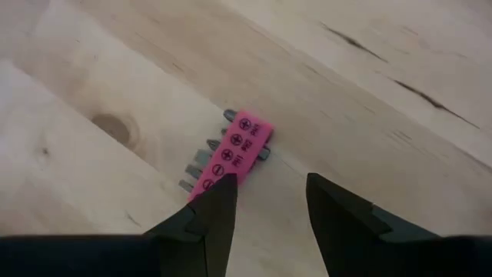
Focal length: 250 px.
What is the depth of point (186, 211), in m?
0.07
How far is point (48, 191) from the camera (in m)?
0.13
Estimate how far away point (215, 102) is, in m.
0.12
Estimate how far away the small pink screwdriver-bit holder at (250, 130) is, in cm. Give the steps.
Actual span ~ 1.8 cm
Edge pixels: (214, 153), (247, 172)
Span in the image = sqrt((247 - 214)**2 + (172 - 153)**2) = 38 px
Depth = focal length * actual span / span in the image = 250 * 1.8 / 38 = 11.8 cm
